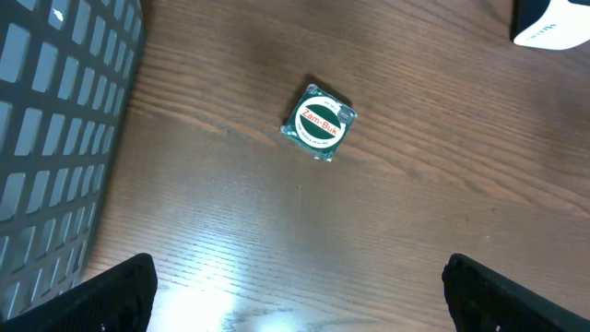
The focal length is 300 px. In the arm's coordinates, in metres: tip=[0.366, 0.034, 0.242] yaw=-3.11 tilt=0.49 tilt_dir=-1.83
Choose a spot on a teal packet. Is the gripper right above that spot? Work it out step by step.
Teal packet: at (316, 127)
Where the gripper would land: (262, 199)
Gap right in the image ≈ 0.056 m
Gap up in the image ≈ 0.079 m
Image right, in the arm's axes = (cos(yaw), sin(yaw)) = (cos(-3.11), sin(-3.11)) = (-1.000, -0.032)
Image up, in the arm's axes = (-sin(yaw), cos(yaw)) = (0.032, -1.000)
Move = gap right * image right + gap up * image up = 0.056 * (-1.000, -0.032) + 0.079 * (0.032, -1.000) = (-0.053, -0.081) m
New position = tip + move = (0.366, 0.034) + (-0.053, -0.081) = (0.313, -0.047) m
Length of the move = sqrt((-0.053)^2 + (-0.081)^2) = 0.097 m
Lined up (within 0.02 m)? 0.097 >= 0.02, so no
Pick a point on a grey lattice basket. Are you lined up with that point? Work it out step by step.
Grey lattice basket: at (72, 40)
Where the gripper would land: (262, 199)
Gap right in the image ≈ -0.122 m
Gap up in the image ≈ 0.111 m
Image right, in the arm's axes = (cos(yaw), sin(yaw)) = (cos(-3.11), sin(-3.11)) = (-1.000, -0.032)
Image up, in the arm's axes = (-sin(yaw), cos(yaw)) = (0.032, -1.000)
Move = gap right * image right + gap up * image up = -0.122 * (-1.000, -0.032) + 0.111 * (0.032, -1.000) = (0.126, -0.107) m
New position = tip + move = (0.366, 0.034) + (0.126, -0.107) = (0.492, -0.073) m
Length of the move = sqrt(0.126^2 + (-0.107)^2) = 0.165 m
Lined up (within 0.02 m)? 0.165 >= 0.02, so no
